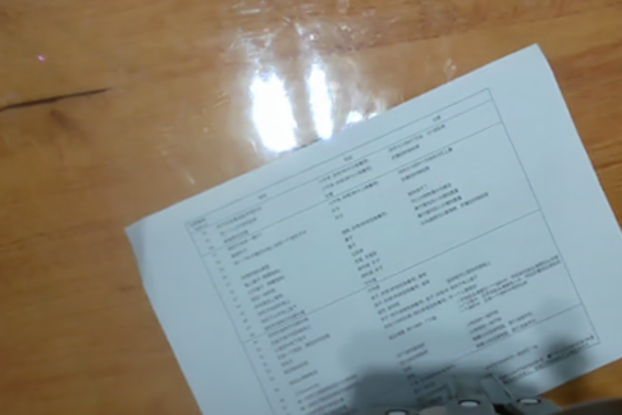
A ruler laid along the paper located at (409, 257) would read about 29.9 cm.
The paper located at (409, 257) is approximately 18.0 cm in width.
